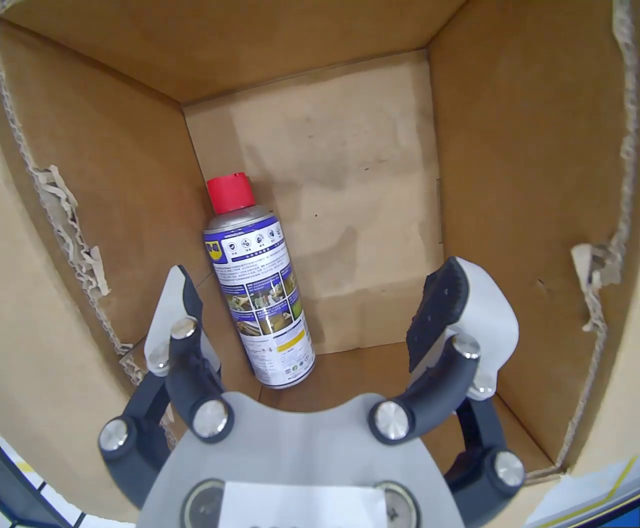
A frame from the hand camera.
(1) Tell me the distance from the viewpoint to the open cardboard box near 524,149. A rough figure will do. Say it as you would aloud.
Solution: Twelve centimetres.
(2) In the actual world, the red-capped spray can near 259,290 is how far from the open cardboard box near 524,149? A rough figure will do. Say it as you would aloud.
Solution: Twenty centimetres.
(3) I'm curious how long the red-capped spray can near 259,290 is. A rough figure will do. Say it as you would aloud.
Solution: Nineteen centimetres.
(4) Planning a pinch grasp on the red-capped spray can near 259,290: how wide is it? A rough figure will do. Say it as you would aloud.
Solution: Six centimetres.
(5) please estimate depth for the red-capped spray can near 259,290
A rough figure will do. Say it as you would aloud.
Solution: Nineteen centimetres.
